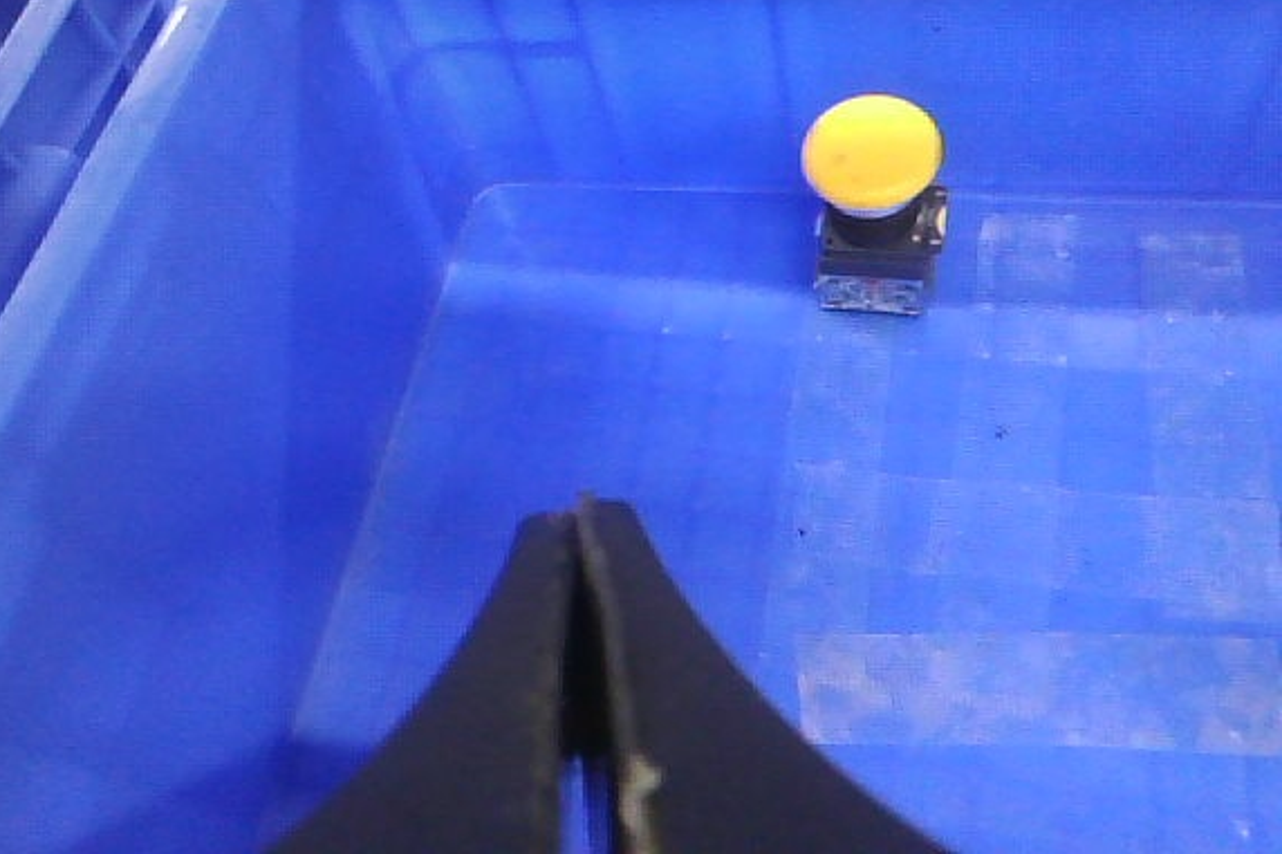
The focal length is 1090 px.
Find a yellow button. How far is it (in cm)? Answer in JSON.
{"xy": [875, 146], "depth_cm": 30.4}
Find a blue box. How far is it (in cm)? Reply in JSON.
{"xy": [426, 249], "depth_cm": 39.7}
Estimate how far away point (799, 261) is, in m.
0.377
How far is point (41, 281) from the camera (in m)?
0.240
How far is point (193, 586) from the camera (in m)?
0.279
